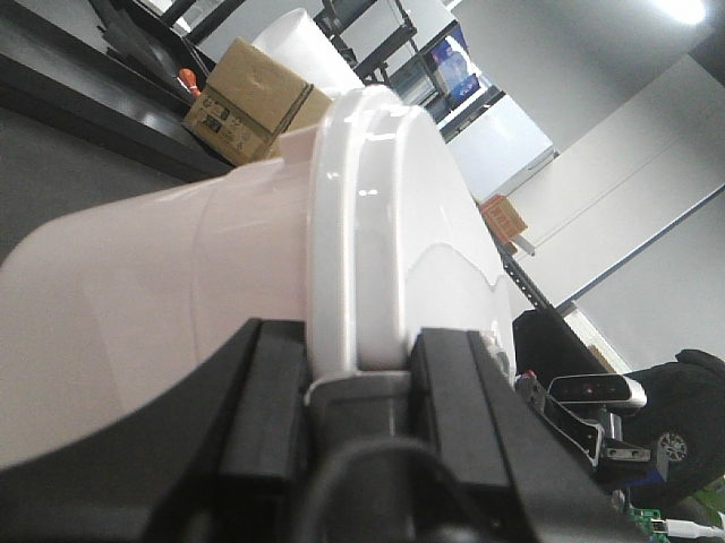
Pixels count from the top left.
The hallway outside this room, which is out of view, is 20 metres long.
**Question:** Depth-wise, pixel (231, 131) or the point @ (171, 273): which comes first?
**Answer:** the point @ (171, 273)

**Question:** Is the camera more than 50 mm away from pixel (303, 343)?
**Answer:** yes

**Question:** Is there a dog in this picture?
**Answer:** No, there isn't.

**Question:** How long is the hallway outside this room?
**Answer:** The hallway is 20 metres long.

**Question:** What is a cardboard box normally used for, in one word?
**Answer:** Storage

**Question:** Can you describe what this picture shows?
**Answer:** A tilted, close-up view from a gripper shows a large smooth white rounded object in front of its dark fingers, with cardboard boxes, a dark surface and cluttered equipment in the background.

